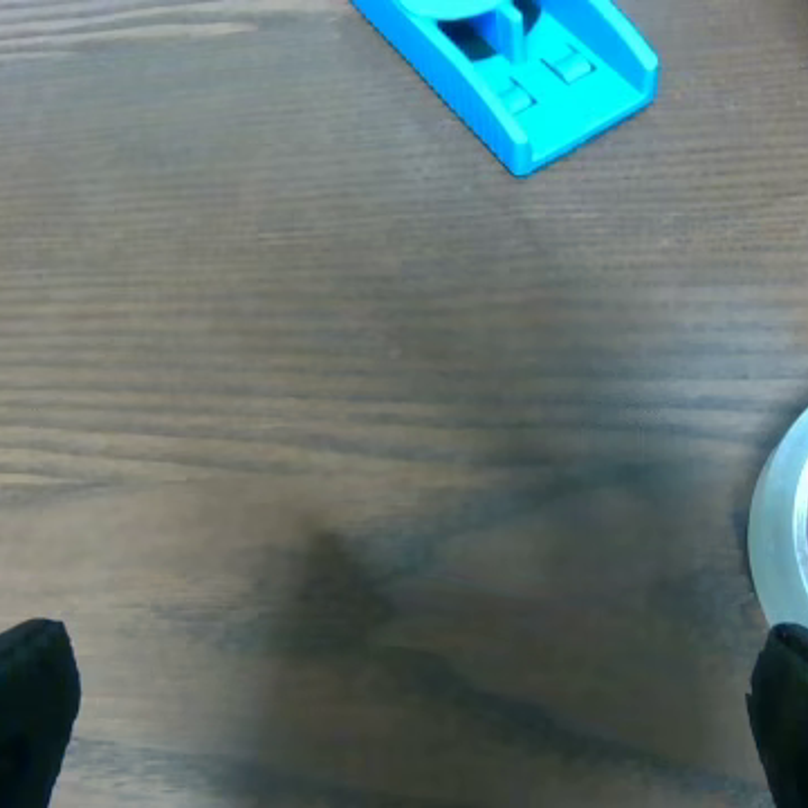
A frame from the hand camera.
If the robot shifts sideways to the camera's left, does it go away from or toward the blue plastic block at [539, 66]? away from
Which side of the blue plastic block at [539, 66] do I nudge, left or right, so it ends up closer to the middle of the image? right
